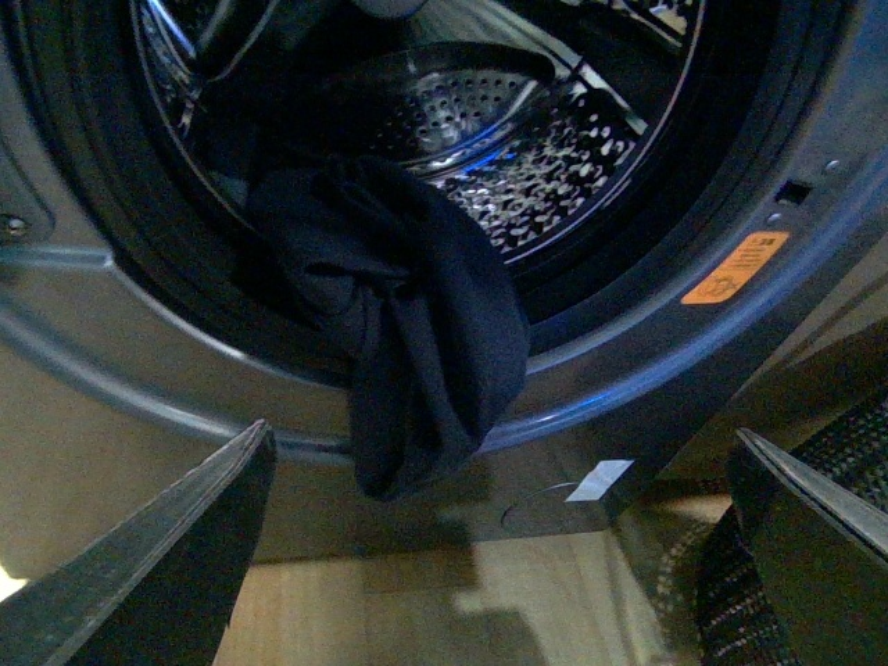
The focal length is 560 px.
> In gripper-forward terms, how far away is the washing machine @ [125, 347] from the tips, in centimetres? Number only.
18.6
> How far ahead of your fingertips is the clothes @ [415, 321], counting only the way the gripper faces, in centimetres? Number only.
20.9
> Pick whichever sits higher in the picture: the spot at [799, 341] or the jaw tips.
the spot at [799, 341]
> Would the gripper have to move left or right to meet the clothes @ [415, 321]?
left
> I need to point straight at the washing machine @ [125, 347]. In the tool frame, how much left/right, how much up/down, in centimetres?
18.8 to the left, 9.0 down
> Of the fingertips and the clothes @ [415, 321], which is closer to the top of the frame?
the clothes @ [415, 321]
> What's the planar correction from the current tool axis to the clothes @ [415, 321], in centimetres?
2.6 to the left, 8.6 down
